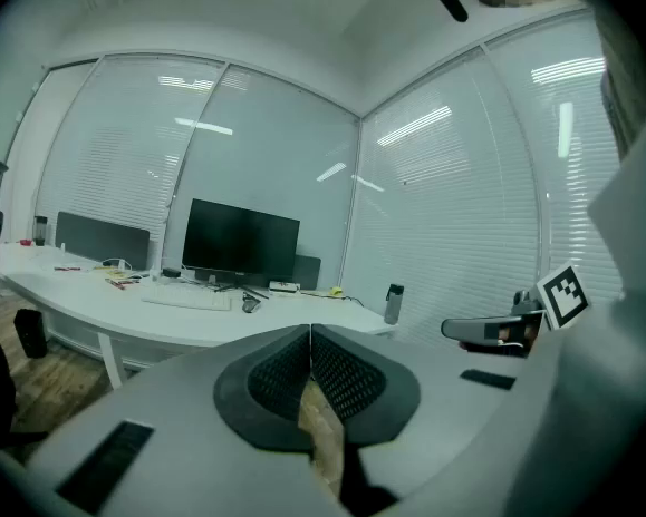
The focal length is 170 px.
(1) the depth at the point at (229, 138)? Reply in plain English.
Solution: It's roughly 83.4 cm from the lens.
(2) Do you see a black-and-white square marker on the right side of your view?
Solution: Yes, there is a black-and-white square marker on the right.
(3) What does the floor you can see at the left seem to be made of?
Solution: It looks like wood or a wood-effect material.
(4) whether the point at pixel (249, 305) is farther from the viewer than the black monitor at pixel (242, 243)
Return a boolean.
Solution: False
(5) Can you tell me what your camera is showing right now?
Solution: I see an office with a white desk holding a monitor, a keyboard and a bottle, in front of glass panels with blinds, with my gripper's dark fingers in the foreground.
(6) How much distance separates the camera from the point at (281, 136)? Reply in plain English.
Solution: 99.8 cm from the camera.
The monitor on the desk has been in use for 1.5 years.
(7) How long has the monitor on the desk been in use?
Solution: It has been in use for 1.5 years.
